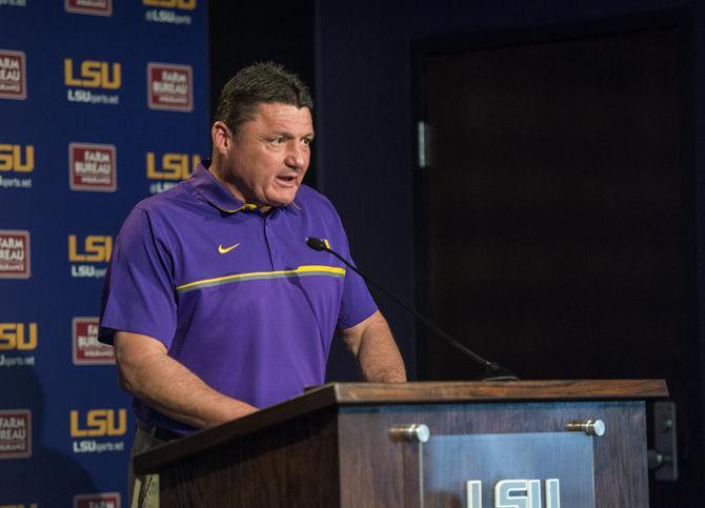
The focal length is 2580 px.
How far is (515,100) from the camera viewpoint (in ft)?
32.6

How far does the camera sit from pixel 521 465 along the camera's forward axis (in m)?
4.02

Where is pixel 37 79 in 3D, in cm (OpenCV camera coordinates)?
(-108, -60, 883)

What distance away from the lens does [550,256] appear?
973 centimetres

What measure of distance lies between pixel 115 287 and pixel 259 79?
26.4 inches

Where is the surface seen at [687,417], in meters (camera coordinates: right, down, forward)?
(1.18, 0.57, 9.09)

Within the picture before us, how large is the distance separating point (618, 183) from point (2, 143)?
92.0 inches

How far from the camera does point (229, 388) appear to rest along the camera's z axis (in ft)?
16.9

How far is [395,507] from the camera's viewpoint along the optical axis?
3781 millimetres

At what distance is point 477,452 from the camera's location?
3947 mm

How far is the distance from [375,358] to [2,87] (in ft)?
10.9

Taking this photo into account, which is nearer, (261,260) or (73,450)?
(261,260)

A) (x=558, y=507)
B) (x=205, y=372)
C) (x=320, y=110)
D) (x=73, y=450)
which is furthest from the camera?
(x=320, y=110)

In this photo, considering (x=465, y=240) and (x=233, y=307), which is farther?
(x=465, y=240)

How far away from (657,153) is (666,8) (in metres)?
0.52

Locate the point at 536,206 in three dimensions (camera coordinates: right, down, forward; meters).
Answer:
(0.70, -0.18, 9.81)

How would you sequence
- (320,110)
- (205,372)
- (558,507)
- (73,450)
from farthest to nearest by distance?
1. (320,110)
2. (73,450)
3. (205,372)
4. (558,507)

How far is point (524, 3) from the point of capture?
9844mm

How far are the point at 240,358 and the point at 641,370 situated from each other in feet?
14.3

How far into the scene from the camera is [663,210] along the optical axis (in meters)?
9.31

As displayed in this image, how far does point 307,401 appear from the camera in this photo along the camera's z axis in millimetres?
3693

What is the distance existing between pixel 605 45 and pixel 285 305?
14.8ft

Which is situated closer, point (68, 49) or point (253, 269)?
point (253, 269)
